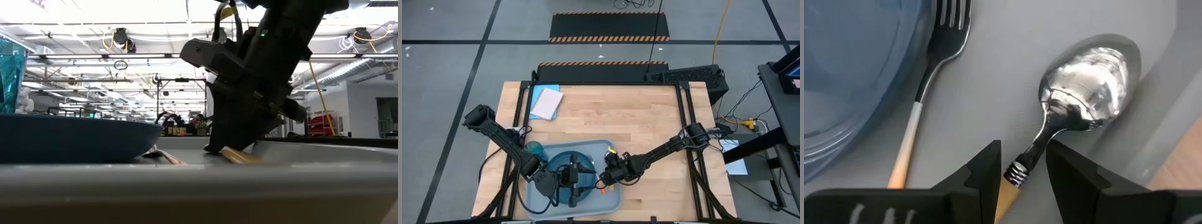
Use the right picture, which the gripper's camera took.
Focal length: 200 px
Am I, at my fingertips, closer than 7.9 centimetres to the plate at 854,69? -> no
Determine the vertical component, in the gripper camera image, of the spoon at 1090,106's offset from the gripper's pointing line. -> 3 centimetres up
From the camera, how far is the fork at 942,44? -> about 12 centimetres
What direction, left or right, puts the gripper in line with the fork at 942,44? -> left
